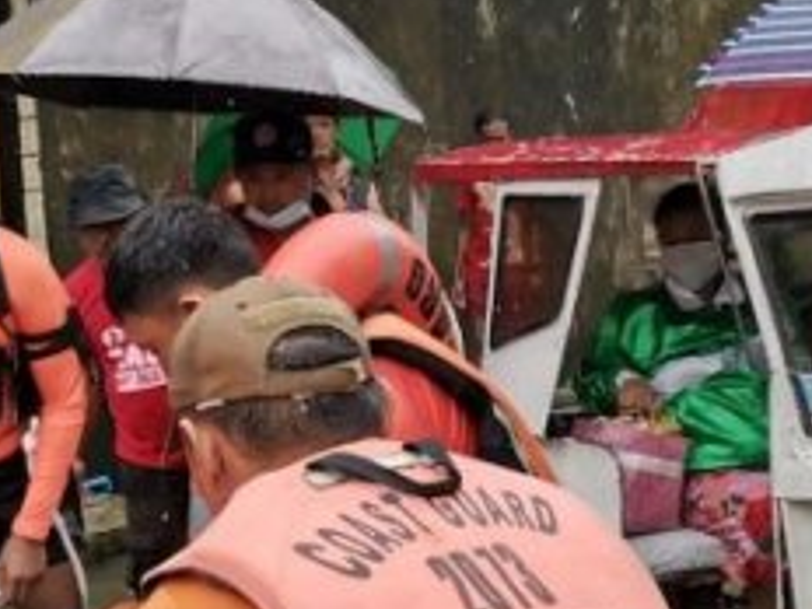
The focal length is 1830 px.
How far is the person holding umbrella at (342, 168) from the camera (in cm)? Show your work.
Endpoints: (309, 116), (364, 211)
Actual size ≈ 41.6 cm
Apparent size = √((364 - 309)² + (211 - 116)²) = 110 px
Depth = focal length × actual size / apparent size = 1830 × 41.6 / 110 = 692.1 cm
